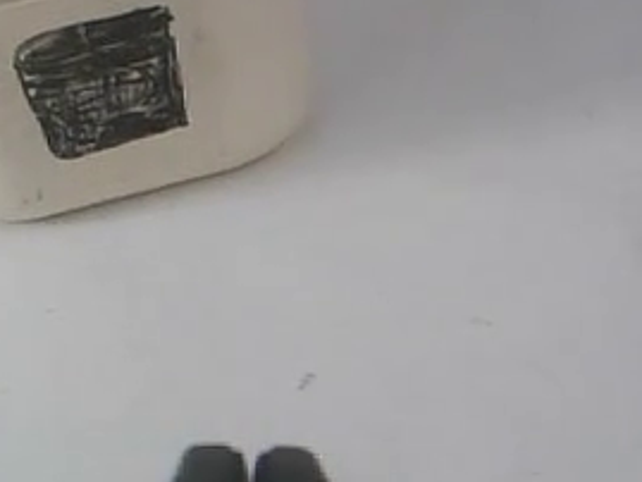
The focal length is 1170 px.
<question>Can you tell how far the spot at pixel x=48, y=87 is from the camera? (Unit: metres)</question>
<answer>0.405 m</answer>
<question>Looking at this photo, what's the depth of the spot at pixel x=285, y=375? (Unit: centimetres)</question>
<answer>36.9 cm</answer>
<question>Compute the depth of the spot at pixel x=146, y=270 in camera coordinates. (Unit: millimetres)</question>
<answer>422 mm</answer>
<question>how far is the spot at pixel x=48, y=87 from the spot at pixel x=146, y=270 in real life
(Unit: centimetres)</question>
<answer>7.4 cm</answer>
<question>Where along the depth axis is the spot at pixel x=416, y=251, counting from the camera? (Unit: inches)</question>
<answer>16.1 in</answer>
